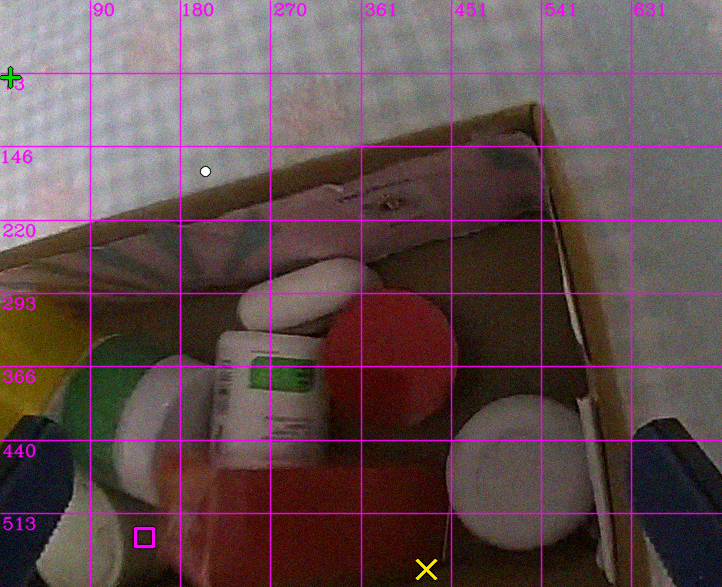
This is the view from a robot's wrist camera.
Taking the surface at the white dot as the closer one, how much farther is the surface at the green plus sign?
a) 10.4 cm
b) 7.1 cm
b)
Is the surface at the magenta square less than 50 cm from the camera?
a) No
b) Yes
b)
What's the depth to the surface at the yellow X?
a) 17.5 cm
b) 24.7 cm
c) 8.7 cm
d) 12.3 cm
b)
